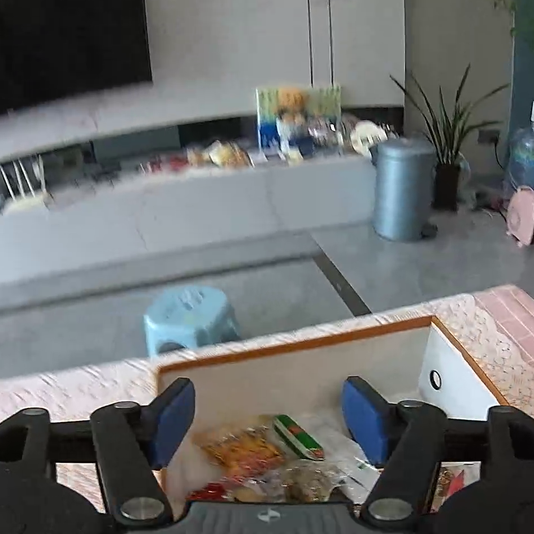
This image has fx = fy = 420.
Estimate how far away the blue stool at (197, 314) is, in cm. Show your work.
Physical size ≈ 24.0 cm
Edges: (144, 325), (232, 308)
Size in the image = √((232 - 144)² + (325 - 308)²) = 90 px
Depth = focal length · physical size / size in the image = 420 · 24.0 / 90 = 112.0 cm
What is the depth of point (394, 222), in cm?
168.6
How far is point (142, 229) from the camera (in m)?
1.63
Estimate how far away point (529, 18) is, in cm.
167.1
